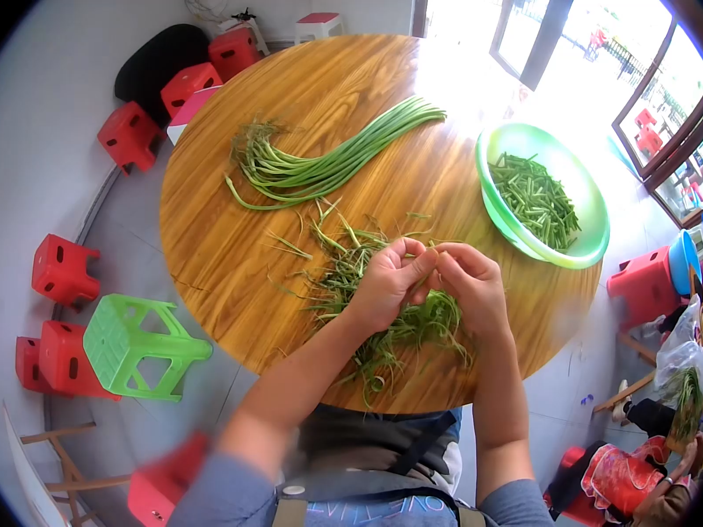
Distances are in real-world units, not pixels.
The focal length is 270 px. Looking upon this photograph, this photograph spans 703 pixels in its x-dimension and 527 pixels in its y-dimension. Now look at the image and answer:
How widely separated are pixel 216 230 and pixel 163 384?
33.15 inches

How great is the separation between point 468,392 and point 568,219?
0.38 metres

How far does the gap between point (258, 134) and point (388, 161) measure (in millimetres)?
265

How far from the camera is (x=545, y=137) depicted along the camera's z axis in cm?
39.5

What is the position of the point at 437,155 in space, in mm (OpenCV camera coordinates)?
(164, -206, 467)

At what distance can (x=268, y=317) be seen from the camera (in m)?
0.39

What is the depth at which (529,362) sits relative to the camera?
0.34 meters

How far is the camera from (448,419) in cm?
46.5

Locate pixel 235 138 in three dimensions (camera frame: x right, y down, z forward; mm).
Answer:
(-249, -270, 499)

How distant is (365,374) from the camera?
0.34 m

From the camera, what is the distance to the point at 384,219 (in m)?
0.42

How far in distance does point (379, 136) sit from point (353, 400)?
0.45m

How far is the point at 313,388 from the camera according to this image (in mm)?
294

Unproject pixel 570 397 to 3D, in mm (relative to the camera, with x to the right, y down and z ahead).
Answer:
(1127, 675, 904)

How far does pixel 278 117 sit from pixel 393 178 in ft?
0.99

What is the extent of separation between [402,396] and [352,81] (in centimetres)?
67.2

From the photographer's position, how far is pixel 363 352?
13.82 inches

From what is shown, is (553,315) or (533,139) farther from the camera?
(533,139)

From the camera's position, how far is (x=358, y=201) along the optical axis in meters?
0.44
